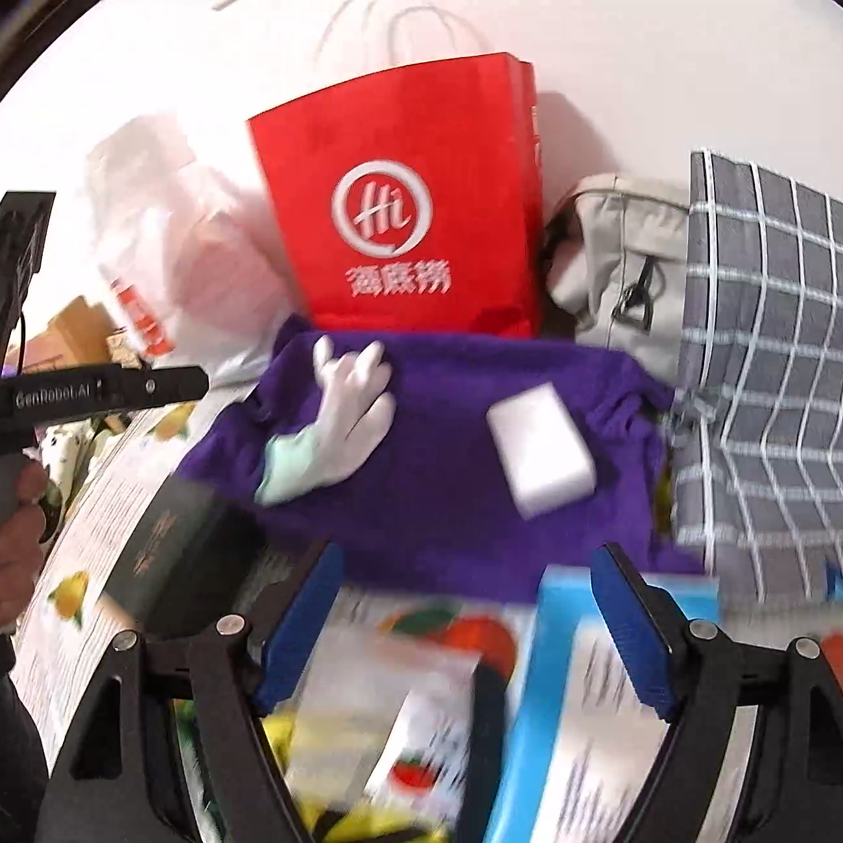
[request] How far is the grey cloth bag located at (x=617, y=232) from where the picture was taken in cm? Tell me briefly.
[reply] Around 26.4 cm.
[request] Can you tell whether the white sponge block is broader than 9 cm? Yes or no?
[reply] no
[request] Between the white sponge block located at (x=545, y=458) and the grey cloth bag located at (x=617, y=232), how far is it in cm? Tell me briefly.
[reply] Roughly 18.6 cm in a straight line.
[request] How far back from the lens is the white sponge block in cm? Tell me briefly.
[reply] Depth: 24.3 cm.
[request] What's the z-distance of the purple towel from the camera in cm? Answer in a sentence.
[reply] The purple towel sits about 26.2 cm away.
